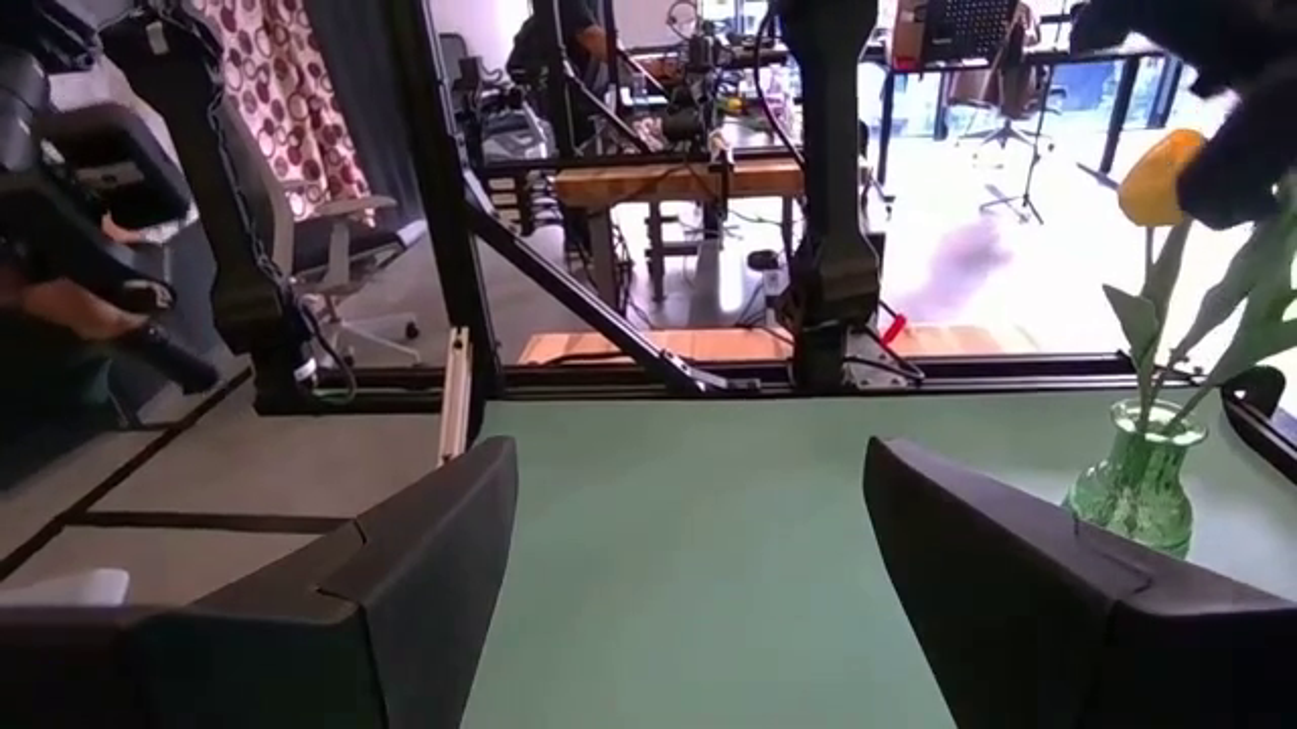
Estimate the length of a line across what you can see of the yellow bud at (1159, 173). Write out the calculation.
Actual span: about 4.3 cm
Edges: (1145, 225), (1171, 131)
Apparent span = sqrt((1171 - 1145)^2 + (225 - 131)^2) = 98 px
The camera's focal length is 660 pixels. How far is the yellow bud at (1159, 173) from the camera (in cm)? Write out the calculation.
Distance from the camera = focal length * actual span / apparent span = 660 * 4.3 / 98 = 29.0 cm
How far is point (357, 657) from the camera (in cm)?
5.7
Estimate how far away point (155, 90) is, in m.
0.571
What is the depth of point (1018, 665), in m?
0.071
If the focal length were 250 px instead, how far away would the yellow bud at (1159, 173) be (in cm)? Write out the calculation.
Distance from the camera = focal length * actual span / apparent span = 250 * 4.3 / 98 = 11.0 cm
